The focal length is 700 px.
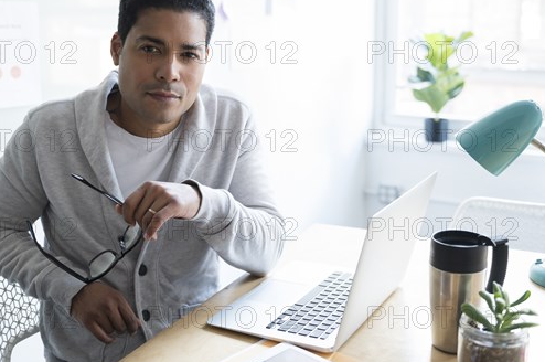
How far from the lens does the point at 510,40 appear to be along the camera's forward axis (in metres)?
3.13

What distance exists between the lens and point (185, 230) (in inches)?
58.4

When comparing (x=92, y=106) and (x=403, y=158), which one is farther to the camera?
(x=403, y=158)

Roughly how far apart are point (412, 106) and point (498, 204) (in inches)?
64.0

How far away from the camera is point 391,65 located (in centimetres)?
343

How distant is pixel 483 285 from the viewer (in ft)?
3.74

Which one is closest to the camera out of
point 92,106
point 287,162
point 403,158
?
point 92,106

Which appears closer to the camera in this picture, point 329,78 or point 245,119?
point 245,119

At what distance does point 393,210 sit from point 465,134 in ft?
0.56

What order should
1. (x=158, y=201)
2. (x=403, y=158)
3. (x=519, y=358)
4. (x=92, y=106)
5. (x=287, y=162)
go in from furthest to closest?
(x=403, y=158), (x=287, y=162), (x=92, y=106), (x=158, y=201), (x=519, y=358)

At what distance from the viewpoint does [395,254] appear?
1299mm

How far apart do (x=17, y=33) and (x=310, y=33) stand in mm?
1450

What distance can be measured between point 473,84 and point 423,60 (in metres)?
0.36

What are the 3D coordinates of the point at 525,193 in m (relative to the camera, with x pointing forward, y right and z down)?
(3.01, 1.08, 0.05)

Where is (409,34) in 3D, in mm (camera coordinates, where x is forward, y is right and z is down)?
(3367, 659, -702)

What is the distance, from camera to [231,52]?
7.87 ft

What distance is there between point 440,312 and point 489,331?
0.57ft

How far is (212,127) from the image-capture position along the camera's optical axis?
1532 millimetres

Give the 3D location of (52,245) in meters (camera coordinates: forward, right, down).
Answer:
(1.49, -0.47, 0.14)

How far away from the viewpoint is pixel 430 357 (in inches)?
44.7

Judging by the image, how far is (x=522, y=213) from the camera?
74.7 inches

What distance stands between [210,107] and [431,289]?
659 millimetres

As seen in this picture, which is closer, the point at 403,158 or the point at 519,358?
the point at 519,358
